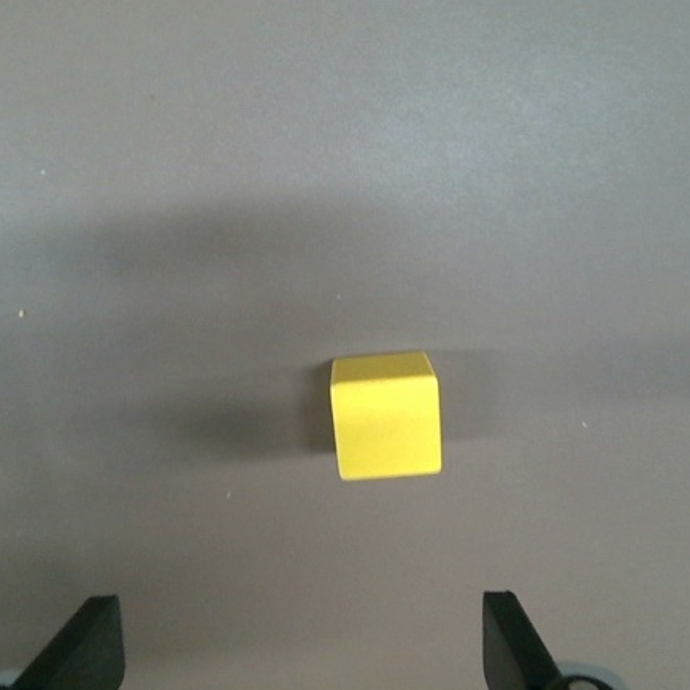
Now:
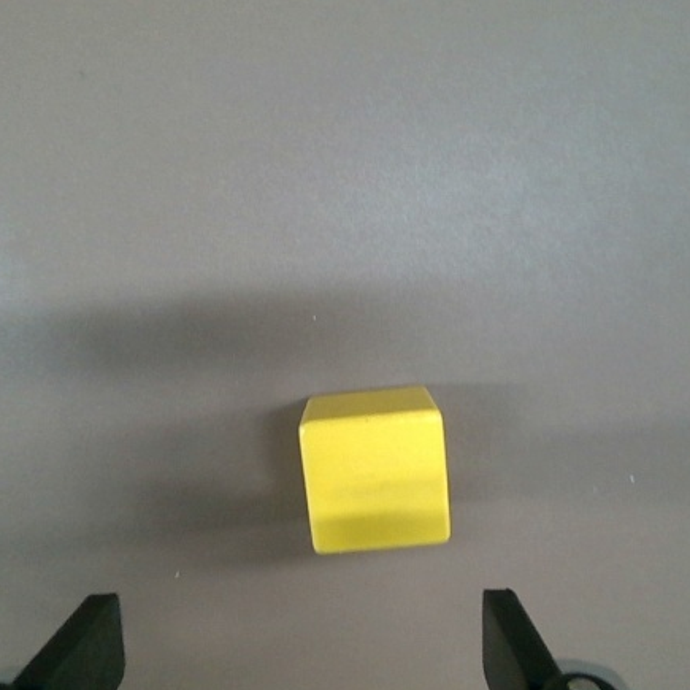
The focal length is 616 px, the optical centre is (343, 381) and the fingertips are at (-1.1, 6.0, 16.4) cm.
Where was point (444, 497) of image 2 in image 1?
[438, 441]
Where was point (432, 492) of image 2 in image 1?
[429, 436]
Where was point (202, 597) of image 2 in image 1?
[247, 511]
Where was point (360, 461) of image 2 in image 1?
[375, 414]
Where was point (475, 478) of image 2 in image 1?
[462, 422]
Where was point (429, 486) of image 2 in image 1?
[426, 431]
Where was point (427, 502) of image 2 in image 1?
[425, 445]
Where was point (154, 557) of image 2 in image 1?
[208, 481]
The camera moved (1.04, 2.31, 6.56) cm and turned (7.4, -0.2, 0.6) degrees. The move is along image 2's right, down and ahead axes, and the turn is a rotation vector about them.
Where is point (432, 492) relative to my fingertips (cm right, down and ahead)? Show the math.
Match in image 1: (429, 436)
Lens distortion: small
Corrected for the turn = (429, 436) rotated by (-7.4, 0.2, -0.6) degrees = (434, 517)
Parallax in y = 517 − 492 = 25 px
Pixels from centre = 517 − 381 = 136 px
Depth = (focal length × move down − pixels from centre × move ahead) ÷ parallax = (616 × 2.31 − 136 × 6.56) ÷ 25 = (1422.96 − 892.16) ÷ 25 = 530.8 ÷ 25 = 21.2 cm
Right of the camera = (x − centre x) × depth ÷ focal length = (432 − 343) × 21.2 ÷ 616 = 3.1 cm
Down from the camera = (y − centre y) × depth ÷ focal length = (492 − 381) × 21.2 ÷ 616 = 3.8 cm
From the fingertips = (right, down, depth) − fingertips = (3.1, 3.8, 21.2) − (-1.1, 6.0, 16.4) = (4.2, -2.2, 4.8) cm
Between the fingers? no
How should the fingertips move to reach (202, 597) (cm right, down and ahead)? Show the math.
Match in image 1: (247, 511)
Lens distortion: small
Corrected for the turn = (247, 511) rotated by (-7.4, 0.2, -0.6) degrees = (248, 598)
Parallax in x = 248 − 202 = 46 px
Pixels from centre = 248 − 343 = -95 px
Depth = (focal length × move right − pixels from centre × move ahead) ÷ parallax = (616 × 1.04 − (-95) × 6.56) ÷ 46 = (640.64 − (-623.2)) ÷ 46 = 1263.84 ÷ 46 = 27.5 cm
Right of the camera = (x − centre x) × depth ÷ focal length = (202 − 343) × 27.5 ÷ 616 = -6.3 cm
Down from the camera = (y − centre y) × depth ÷ focal length = (597 − 381) × 27.5 ÷ 616 = 9.6 cm
From the fingertips = (right, down, depth) − fingertips = (-6.3, 9.6, 27.5) − (-1.1, 6.0, 16.4) = (-5.2, 3.6, 11.1) cm
Between the fingers? no
